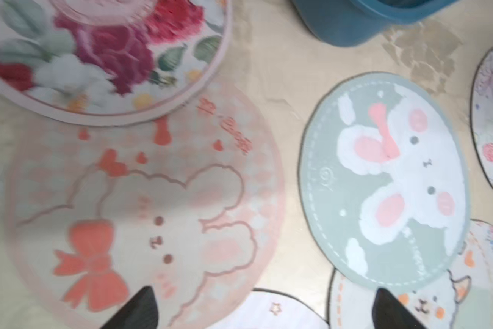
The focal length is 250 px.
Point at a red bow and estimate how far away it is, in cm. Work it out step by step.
Location: (102, 283)
Opposite edges: (76, 223), (98, 311)
Size in pixels = √((98 − 76)² + (311 − 223)²) = 91 px
Physical size ≈ 5.3 cm
Distance from the camera = focal length × physical size / size in pixels = 250 × 5.3 / 91 = 14.6 cm
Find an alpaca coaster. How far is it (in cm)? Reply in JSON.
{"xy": [455, 305], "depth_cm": 23.3}
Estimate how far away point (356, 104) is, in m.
0.224
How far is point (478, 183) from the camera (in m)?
0.255
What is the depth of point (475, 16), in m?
0.277
